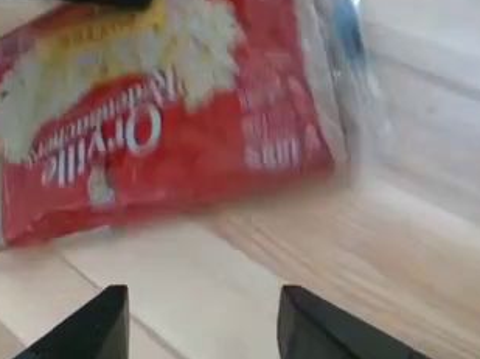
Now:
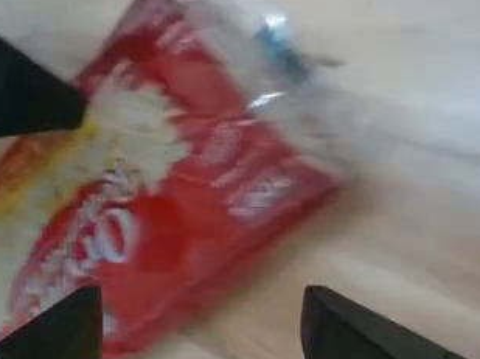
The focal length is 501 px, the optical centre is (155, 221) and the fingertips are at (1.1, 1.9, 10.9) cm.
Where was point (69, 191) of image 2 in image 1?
[116, 72]
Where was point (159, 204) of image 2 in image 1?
[191, 120]
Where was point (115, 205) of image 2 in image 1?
[154, 103]
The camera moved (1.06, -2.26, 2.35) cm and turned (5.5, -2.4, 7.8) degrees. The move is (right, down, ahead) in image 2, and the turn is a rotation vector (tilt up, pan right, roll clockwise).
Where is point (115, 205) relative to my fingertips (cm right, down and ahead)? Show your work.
Same point in image 1: (154, 103)
Lens distortion: small
Without the rotation = (154, 103) rotated by (-5.5, 2.4, -7.8) degrees = (162, 152)
Parallax in y = 152 − 205 = -53 px
Pixels from centre = 152 − 221 = -69 px
Depth = (focal length × move down − pixels from centre × move ahead) / parallax = (501 × (-2.26) − (-69) × 2.35) / (-53) = (-1132.26 − (-162.15)) / (-53) = -970.11 / (-53) = 18.3 cm
Right of the camera = (x − centre x) × depth / focal length = (115 − 155) × 18.3 / 501 = -1.5 cm
Down from the camera = (y − centre y) × depth / focal length = (205 − 221) × 18.3 / 501 = -0.6 cm
From the fingertips = (right, down, depth) − fingertips = (-1.5, -0.6, 18.3) − (1.1, 1.9, 10.9) = (-2.6, -2.5, 7.4) cm
Between the fingers? no
